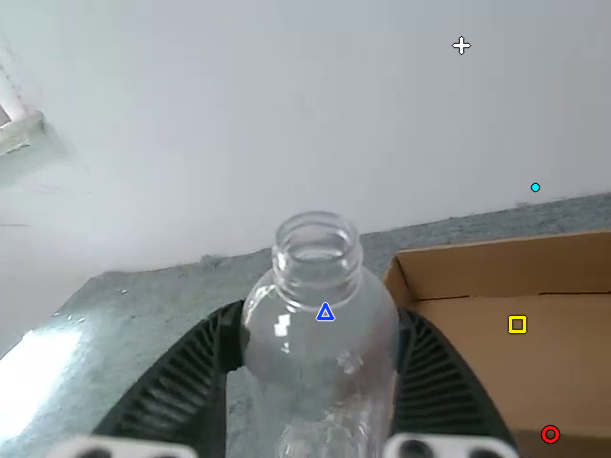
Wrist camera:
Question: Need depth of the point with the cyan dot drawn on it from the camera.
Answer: About 44.0 cm.

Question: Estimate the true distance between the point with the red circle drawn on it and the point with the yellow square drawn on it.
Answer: About 13.3 cm.

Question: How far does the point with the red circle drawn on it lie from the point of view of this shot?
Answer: About 19.8 cm.

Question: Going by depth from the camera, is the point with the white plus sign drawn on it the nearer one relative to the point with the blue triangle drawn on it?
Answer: No.

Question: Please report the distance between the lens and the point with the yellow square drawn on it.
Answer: About 32.2 cm.

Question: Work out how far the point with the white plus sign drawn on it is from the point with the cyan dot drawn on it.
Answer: About 16.2 cm.

